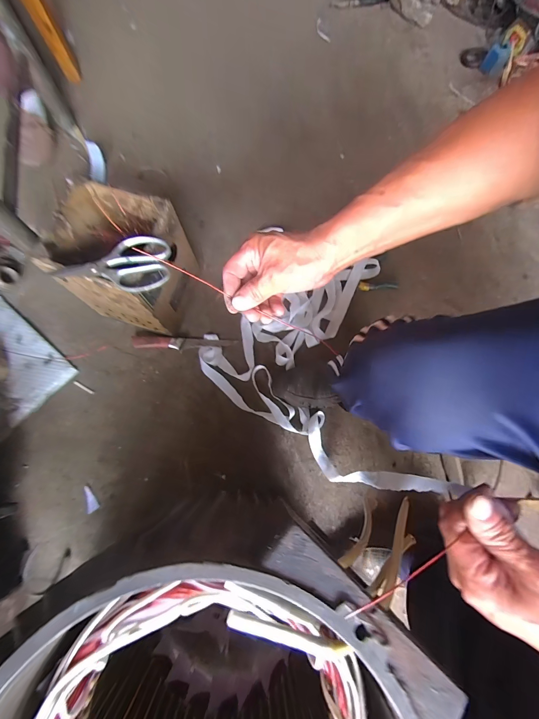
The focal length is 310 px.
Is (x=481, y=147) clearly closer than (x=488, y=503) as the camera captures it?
No

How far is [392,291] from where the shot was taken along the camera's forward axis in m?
0.778

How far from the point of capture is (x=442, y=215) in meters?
0.308

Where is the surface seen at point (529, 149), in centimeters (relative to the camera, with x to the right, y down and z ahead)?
(22.2, -17.9, 26.7)

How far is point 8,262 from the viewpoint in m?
0.776

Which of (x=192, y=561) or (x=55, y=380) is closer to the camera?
(x=192, y=561)

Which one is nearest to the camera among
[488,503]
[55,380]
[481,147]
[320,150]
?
[488,503]

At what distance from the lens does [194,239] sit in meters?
0.798

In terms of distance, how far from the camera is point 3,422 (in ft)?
2.213

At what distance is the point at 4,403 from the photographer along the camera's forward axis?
0.692m

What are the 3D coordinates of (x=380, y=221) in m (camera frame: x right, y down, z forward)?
(0.109, -0.135, 0.306)

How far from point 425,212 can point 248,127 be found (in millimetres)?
922

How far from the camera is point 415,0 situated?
1.006m

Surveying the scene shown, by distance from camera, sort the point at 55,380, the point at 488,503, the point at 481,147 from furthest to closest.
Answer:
the point at 55,380, the point at 481,147, the point at 488,503

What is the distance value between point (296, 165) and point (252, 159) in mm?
119

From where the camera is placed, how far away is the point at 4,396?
0.699 m

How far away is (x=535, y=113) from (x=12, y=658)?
22.39 inches

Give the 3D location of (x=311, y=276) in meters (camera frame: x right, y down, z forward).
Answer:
(0.043, -0.084, 0.319)

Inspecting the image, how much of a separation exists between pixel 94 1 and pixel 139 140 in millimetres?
527

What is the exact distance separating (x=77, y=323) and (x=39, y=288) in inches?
5.29

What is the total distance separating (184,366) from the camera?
731 millimetres

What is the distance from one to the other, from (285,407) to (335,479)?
18.1 cm
